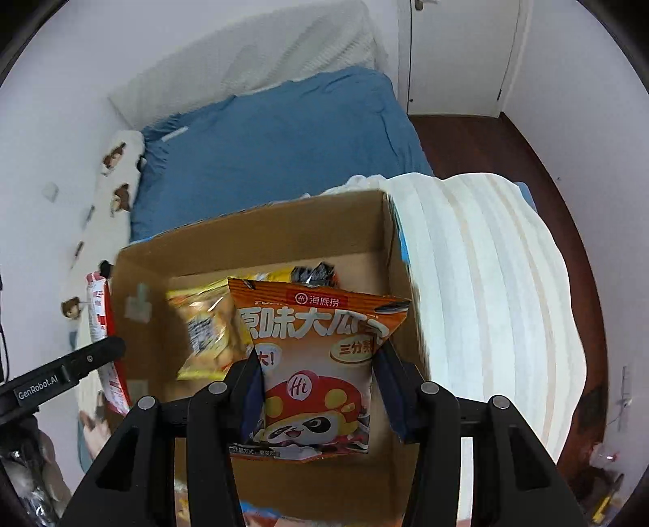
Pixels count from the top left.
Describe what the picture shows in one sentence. A black gripper reaches over an open cardboard box holding snack packets, with a blue-covered bed, a striped blanket and a white door behind it.
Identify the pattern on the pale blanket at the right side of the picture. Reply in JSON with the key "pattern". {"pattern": "stripes"}
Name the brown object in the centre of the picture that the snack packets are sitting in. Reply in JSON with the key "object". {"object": "cardboard box"}
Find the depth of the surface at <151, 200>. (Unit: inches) Depth: 36 inches.
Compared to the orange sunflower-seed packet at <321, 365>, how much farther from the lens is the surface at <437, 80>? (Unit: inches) That's about 41 inches.
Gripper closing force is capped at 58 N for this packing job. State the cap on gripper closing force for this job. The gripper closing force is capped at 58 N.
